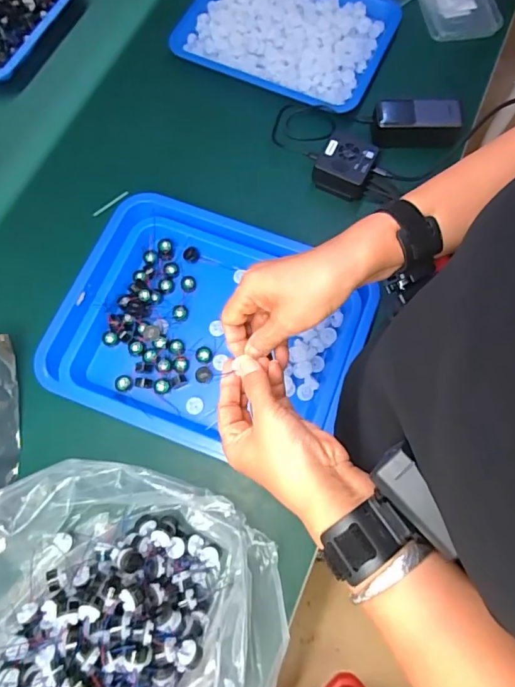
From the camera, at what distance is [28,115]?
2.828 feet

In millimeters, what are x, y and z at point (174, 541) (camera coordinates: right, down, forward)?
(-88, 215, 539)

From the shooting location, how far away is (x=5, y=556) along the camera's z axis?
0.562 meters

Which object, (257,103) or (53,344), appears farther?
(257,103)

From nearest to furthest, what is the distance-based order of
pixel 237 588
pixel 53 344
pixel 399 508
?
pixel 399 508, pixel 237 588, pixel 53 344

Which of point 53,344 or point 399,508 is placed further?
point 53,344

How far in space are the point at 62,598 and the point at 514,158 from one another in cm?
59.5

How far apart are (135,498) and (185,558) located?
88 mm

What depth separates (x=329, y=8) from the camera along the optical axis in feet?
2.419

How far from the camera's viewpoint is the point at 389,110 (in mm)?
677

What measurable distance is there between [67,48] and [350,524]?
907 millimetres

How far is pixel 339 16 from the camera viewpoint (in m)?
0.733

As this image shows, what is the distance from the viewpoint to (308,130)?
714 millimetres

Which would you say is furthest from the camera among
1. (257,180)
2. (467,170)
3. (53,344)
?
(257,180)

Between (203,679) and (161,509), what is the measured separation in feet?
0.554

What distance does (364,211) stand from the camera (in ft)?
2.262

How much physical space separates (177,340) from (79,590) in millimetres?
294

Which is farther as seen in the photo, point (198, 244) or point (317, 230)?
point (317, 230)

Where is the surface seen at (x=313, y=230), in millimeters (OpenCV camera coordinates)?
(92, -181, 726)

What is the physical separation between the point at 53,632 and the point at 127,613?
0.259ft

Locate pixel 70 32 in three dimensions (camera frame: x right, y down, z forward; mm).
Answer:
(-319, -543, 799)

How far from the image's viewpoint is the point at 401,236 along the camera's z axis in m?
0.354

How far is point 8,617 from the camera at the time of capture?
50.9 centimetres
